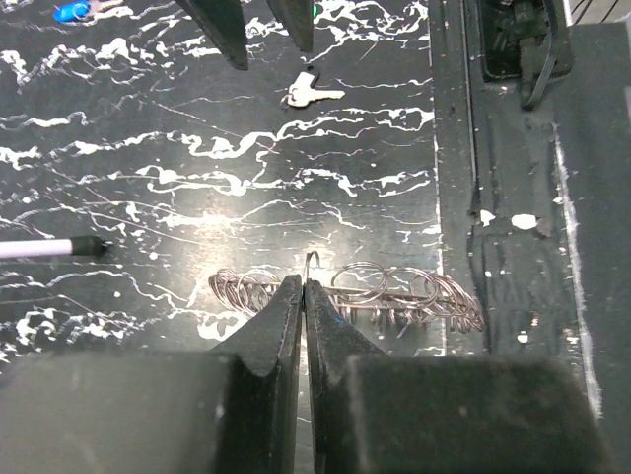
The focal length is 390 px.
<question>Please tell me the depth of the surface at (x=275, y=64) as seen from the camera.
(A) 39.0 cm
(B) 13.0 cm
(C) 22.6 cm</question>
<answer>A</answer>
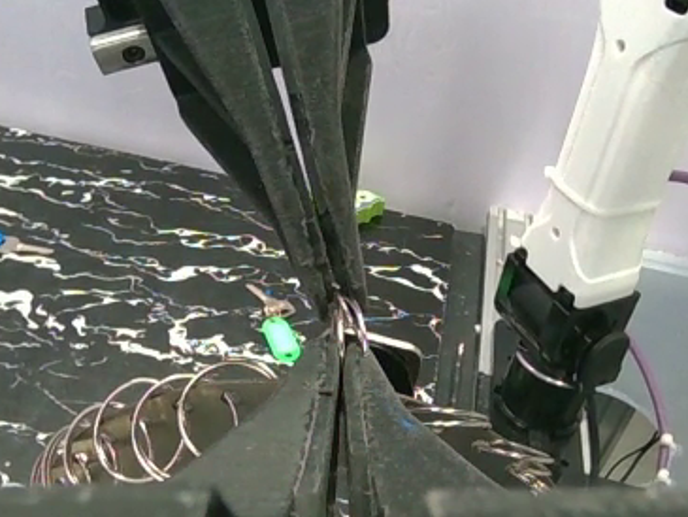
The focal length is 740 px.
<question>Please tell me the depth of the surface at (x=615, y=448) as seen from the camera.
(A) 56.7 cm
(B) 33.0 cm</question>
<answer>A</answer>
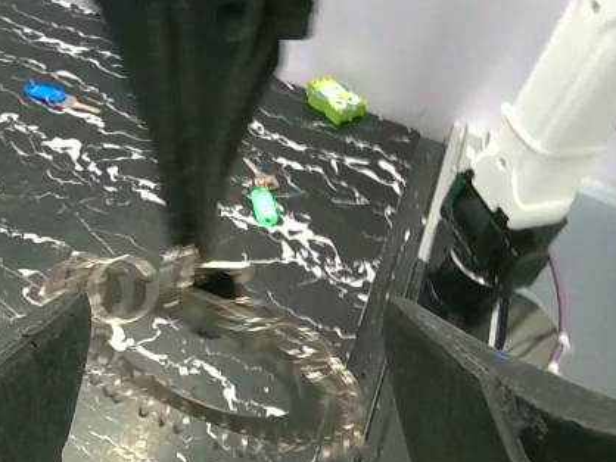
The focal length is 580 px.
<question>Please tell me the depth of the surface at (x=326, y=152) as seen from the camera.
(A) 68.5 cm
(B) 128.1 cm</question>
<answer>A</answer>
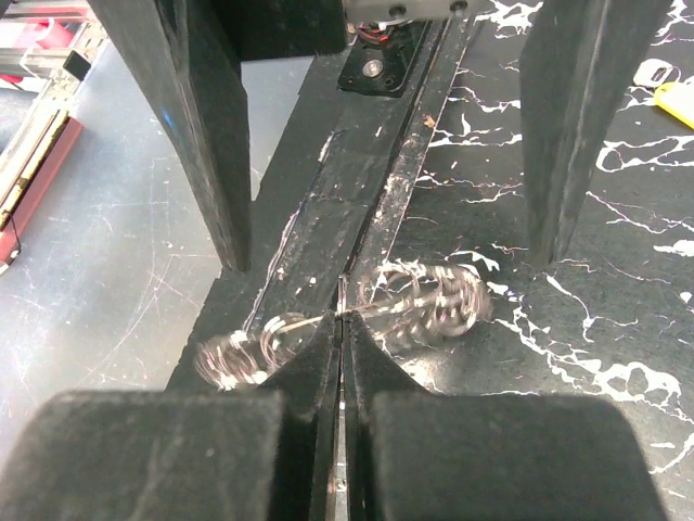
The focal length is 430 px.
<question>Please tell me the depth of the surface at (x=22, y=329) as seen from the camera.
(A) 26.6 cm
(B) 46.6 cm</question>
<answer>B</answer>
